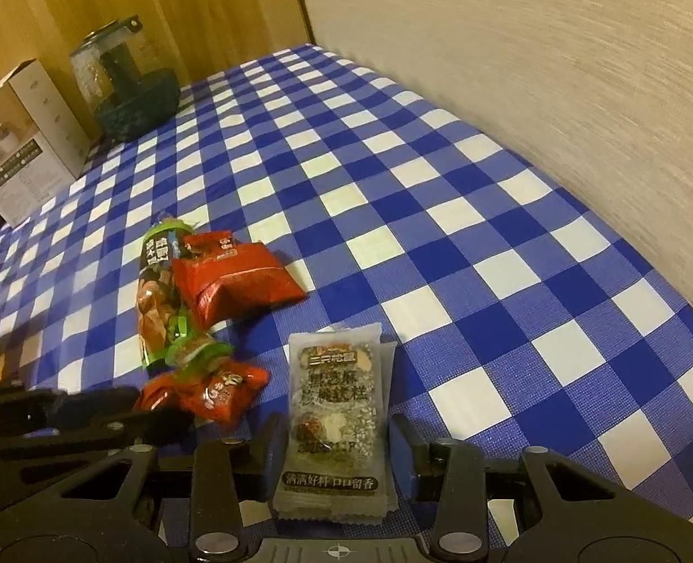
**Question:** Which of the spot at <201, 307> and the spot at <189, 10> is at the front, depth-wise?
**Answer:** the spot at <201, 307>

**Question:** distance camera the spot at <551, 466>
**Answer:** 3.0 inches

**Question:** Camera-to-spot at <104, 266> range?
**Answer:** 11.9 inches

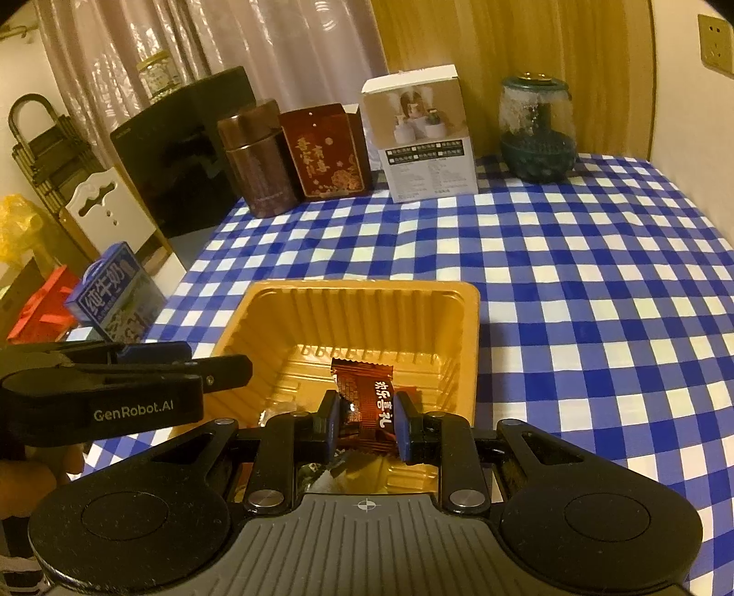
**Question:** Which of the spot at <130, 79> and the spot at <596, 348> is at the front, depth-wise?
**Answer:** the spot at <596, 348>

**Question:** distance camera the spot at <233, 213>
**Answer:** 24.2 inches

**Question:** Camera-to-spot at <258, 403> range?
**Answer:** 11.6 inches

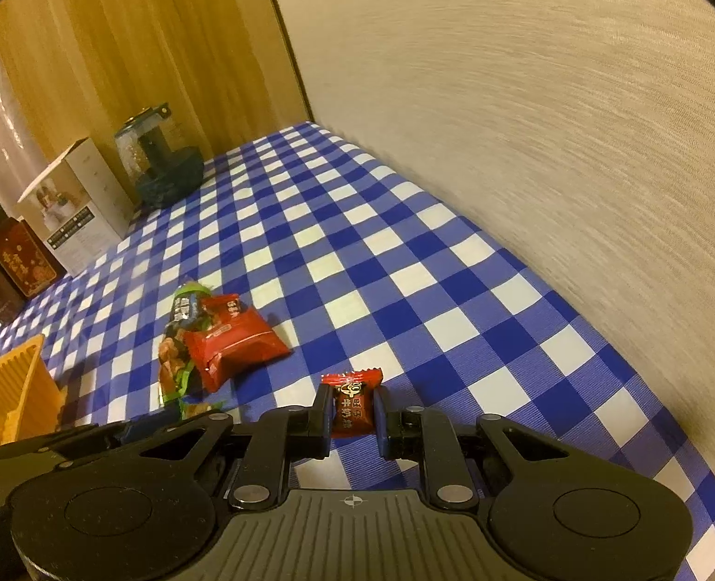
**Question:** Which of the spot at <596, 294> and the spot at <441, 207> is at the front, depth-wise?
**Answer:** the spot at <596, 294>

**Question:** distance camera the spot at <493, 473>
**Answer:** 2.7 inches

**Question:** Camera-to-spot at <209, 65> range?
**Answer:** 18.9 inches

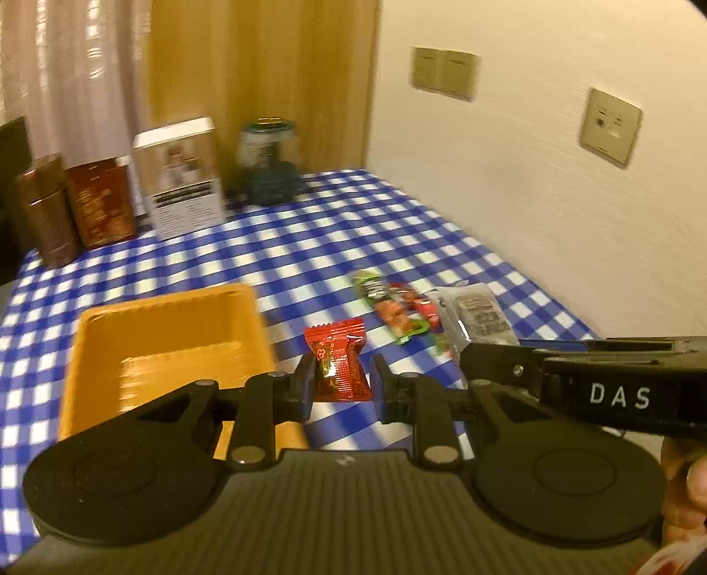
**Question:** Which of the spot at <247, 48> and the spot at <108, 44> is at the front, depth-wise?
**Answer:** the spot at <247, 48>

**Question:** distance camera the spot at <317, 91>
**Answer:** 25.5 inches

**Question:** Camera-to-spot at <304, 91> range?
**Answer:** 25.0 inches

